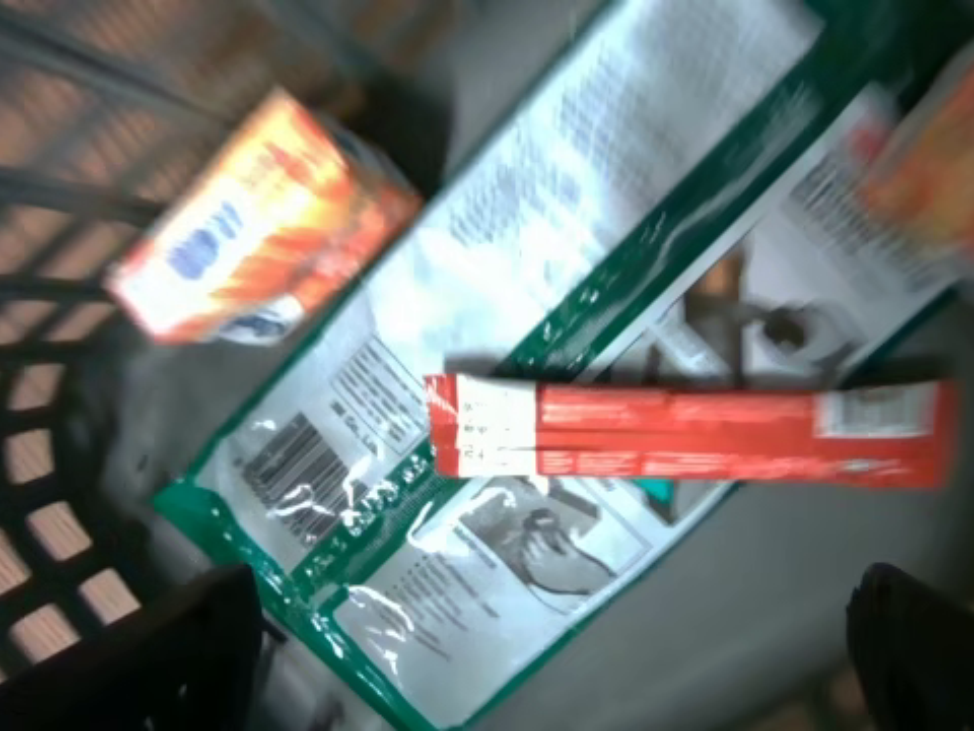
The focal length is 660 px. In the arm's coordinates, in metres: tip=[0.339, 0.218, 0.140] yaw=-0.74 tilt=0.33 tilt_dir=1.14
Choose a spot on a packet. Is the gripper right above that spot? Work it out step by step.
Packet: at (297, 204)
Spot straight below the gripper: (580, 426)
Error right in the picture ≈ -0.071 m
Error up in the picture ≈ 0.063 m
Picture right, in the arm's axes = (cos(yaw), sin(yaw)) = (cos(-0.74), sin(-0.74)) = (0.738, -0.674)
Picture up, in the arm's axes = (-sin(yaw), cos(yaw)) = (0.674, 0.738)
Move = error right * picture right + error up * picture up = -0.071 * (0.738, -0.674) + 0.063 * (0.674, 0.738) = (-0.010, 0.094) m
New position = tip + move = (0.339, 0.218) + (-0.010, 0.094) = (0.329, 0.312) m
Distance to move = sqrt((-0.010)^2 + 0.094^2) = 0.095 m
Lined up (within 0.02 m)? 0.095 >= 0.02, so no
